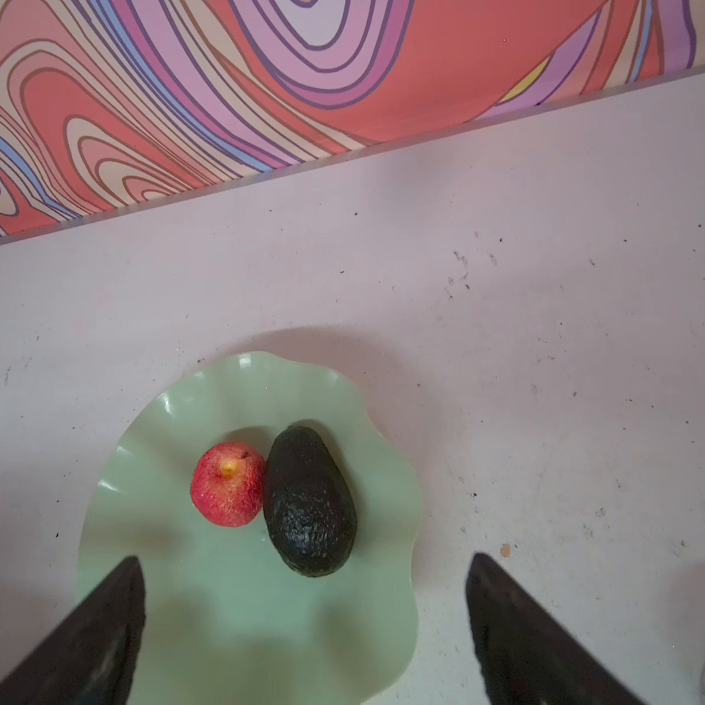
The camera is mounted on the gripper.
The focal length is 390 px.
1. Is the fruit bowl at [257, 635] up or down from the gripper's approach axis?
down
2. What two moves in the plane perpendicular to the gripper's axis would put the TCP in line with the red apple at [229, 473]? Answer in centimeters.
4.7cm left, 10.9cm down
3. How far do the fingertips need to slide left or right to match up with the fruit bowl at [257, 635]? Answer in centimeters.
2.7cm left
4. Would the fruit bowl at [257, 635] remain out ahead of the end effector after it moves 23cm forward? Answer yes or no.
no
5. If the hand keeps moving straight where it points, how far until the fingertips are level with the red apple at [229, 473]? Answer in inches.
5.9in
